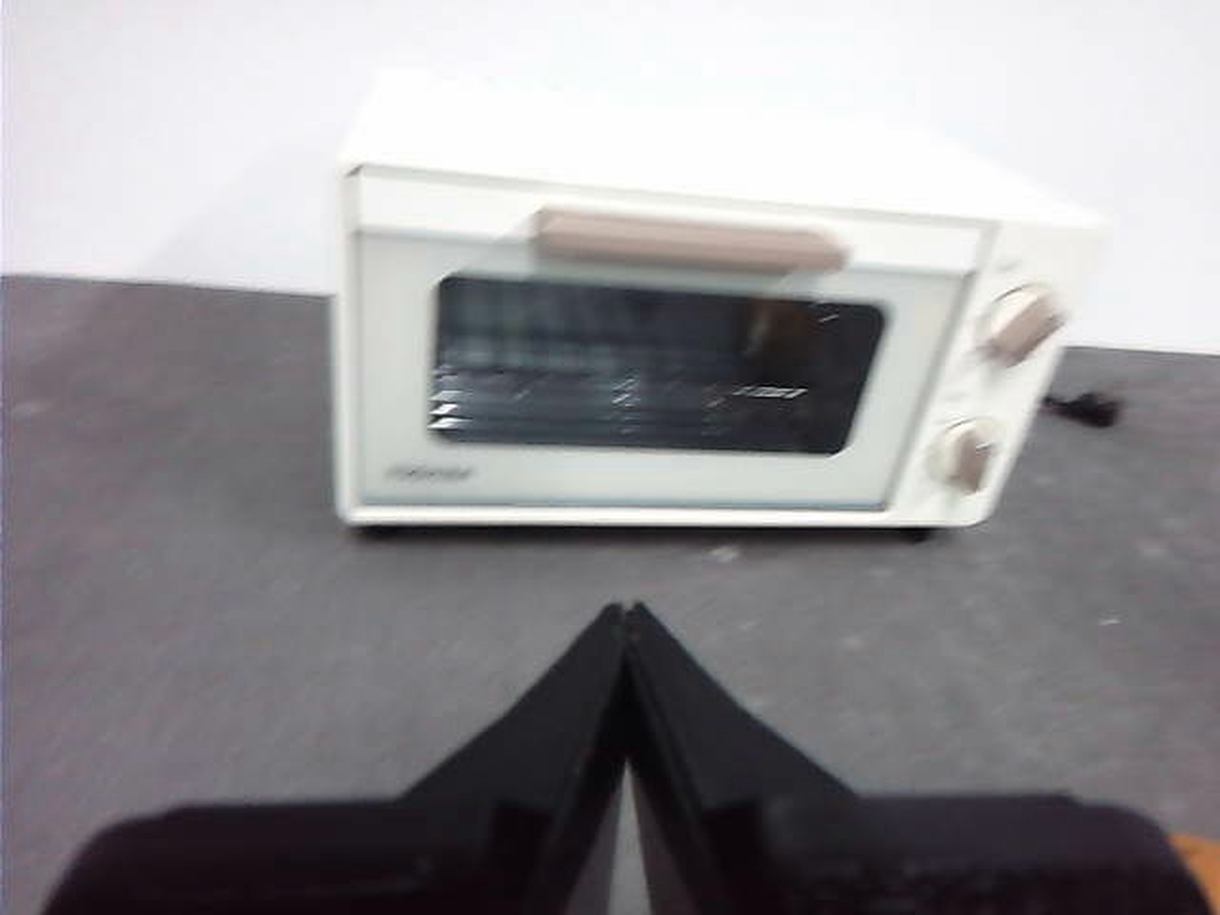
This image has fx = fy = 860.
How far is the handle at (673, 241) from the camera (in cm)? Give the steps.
Real span ≈ 13.4 cm
Edges: (536, 230), (847, 257)
Apparent span = √((847 - 536)² + (257 - 230)²) = 312 px
Distance from the camera = focal length · real span / apparent span = 860 · 13.4 / 312 = 36.9 cm
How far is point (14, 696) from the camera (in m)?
0.351
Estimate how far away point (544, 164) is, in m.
0.367
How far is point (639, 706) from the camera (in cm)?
10.4
